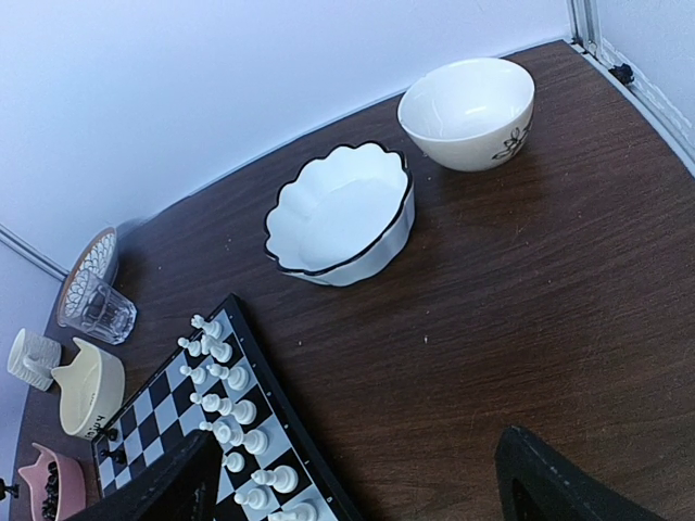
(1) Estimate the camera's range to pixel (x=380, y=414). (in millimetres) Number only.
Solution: 235
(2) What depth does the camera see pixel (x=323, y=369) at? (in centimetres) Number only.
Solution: 27.5
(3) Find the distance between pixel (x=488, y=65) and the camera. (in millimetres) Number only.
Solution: 286
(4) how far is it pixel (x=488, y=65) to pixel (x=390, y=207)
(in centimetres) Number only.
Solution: 16.0
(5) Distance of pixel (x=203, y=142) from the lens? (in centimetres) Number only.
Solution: 50.8
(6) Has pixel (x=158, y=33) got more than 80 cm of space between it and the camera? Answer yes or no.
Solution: No.
